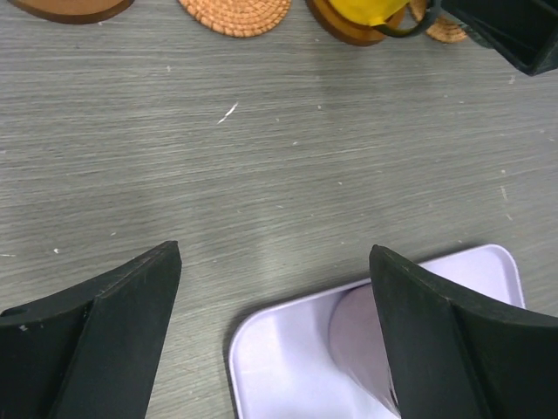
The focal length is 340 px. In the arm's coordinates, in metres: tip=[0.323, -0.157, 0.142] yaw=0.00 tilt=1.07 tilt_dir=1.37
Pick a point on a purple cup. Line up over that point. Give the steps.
Purple cup: at (363, 336)
Spot straight below the gripper: (220, 254)
Error right in the image ≈ 0.089 m
Error up in the image ≈ -0.056 m
Image right, in the arm's axes = (cos(yaw), sin(yaw)) = (cos(0.00), sin(0.00)) = (1.000, 0.000)
Image up, in the arm's axes = (-sin(yaw), cos(yaw)) = (0.000, 1.000)
Move = error right · image right + error up · image up = 0.089 · (1.000, 0.000) + (-0.056) · (0.000, 1.000) = (0.089, -0.056) m
New position = tip + move = (0.323, -0.157) + (0.089, -0.056) = (0.412, -0.213) m
Length of the move = √(0.089² + (-0.056)²) = 0.105 m
Lined up before the move (within 0.02 m)? 0.105 ≥ 0.02, so no
